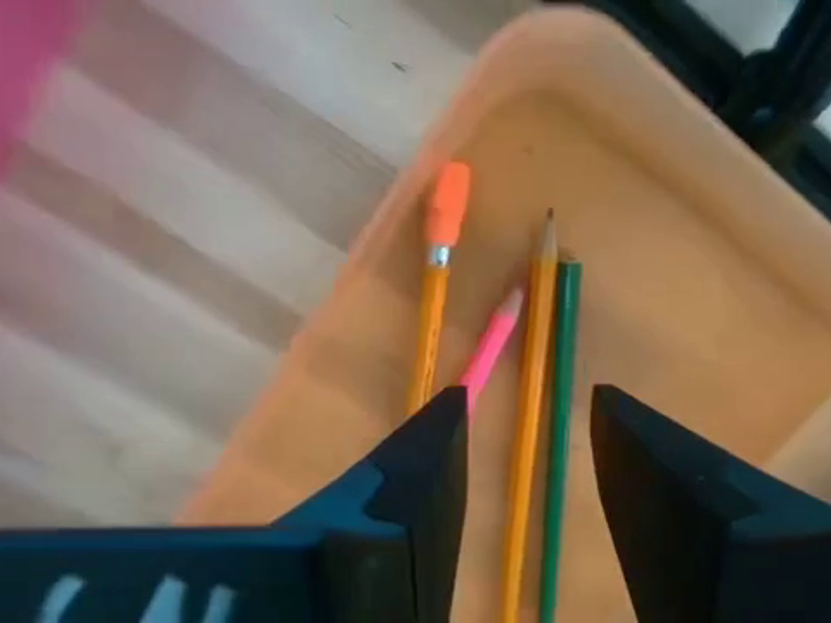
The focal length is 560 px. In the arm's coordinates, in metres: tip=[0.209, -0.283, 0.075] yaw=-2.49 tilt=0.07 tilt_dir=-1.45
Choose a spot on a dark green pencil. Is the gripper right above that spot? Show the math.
Dark green pencil: at (566, 305)
Where the gripper would land: (506, 295)
Gap right in the picture ~ 0.020 m
Gap up in the picture ~ -0.002 m
Picture right, in the arm's axes = (cos(yaw), sin(yaw)) = (cos(-2.49), sin(-2.49)) = (-0.795, -0.606)
Picture up, in the arm's axes = (-sin(yaw), cos(yaw)) = (0.606, -0.795)
Move = gap right * picture right + gap up * picture up = 0.020 * (-0.795, -0.606) + (-0.002) * (0.606, -0.795) = (-0.017, -0.011) m
Goal = tip + move = (0.209, -0.283) + (-0.017, -0.011) = (0.192, -0.294) m
Length of the move = sqrt((-0.017)**2 + (-0.011)**2) = 0.02025 m
Lined up (within 0.02 m)? 0.02025 >= 0.02, so no
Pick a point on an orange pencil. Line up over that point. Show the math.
Orange pencil: at (544, 269)
Where the gripper would land: (506, 295)
Gap right in the picture ~ 0.012 m
Gap up in the picture ~ 0.010 m
Picture right, in the arm's axes = (cos(yaw), sin(yaw)) = (cos(-2.49), sin(-2.49)) = (-0.795, -0.606)
Picture up, in the arm's axes = (-sin(yaw), cos(yaw)) = (0.606, -0.795)
Move = gap right * picture right + gap up * picture up = 0.012 * (-0.795, -0.606) + 0.010 * (0.606, -0.795) = (-0.003, -0.015) m
Goal = tip + move = (0.209, -0.283) + (-0.003, -0.015) = (0.206, -0.298) m
Length of the move = sqrt((-0.003)**2 + (-0.015)**2) = 0.015 m
Lined up already (within 0.02 m)? 0.015 < 0.02, so yes
